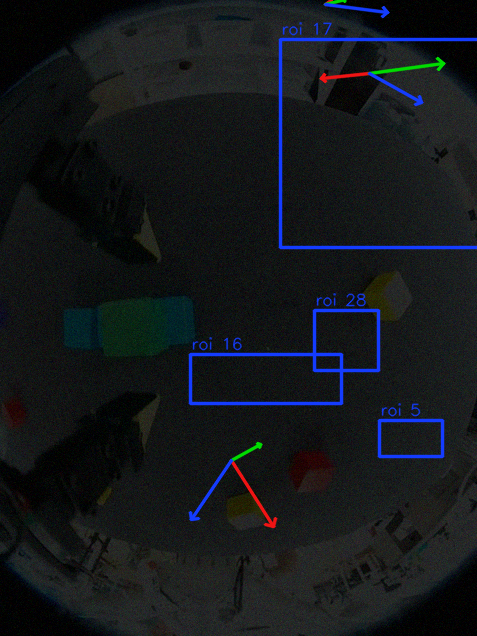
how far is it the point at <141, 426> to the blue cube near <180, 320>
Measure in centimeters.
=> around 6.8 cm
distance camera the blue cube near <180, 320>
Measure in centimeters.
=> around 12.8 cm
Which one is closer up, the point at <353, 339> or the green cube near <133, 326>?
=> the green cube near <133, 326>
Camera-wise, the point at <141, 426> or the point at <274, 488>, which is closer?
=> the point at <141, 426>
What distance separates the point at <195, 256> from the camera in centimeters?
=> around 15.5 cm
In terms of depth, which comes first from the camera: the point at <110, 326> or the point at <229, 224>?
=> the point at <110, 326>
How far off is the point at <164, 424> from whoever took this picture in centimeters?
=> around 16.1 cm
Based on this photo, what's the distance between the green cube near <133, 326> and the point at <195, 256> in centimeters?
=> around 8.2 cm
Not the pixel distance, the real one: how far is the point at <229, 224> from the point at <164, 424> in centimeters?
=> around 17.7 cm
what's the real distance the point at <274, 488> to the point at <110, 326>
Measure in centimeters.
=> around 21.4 cm
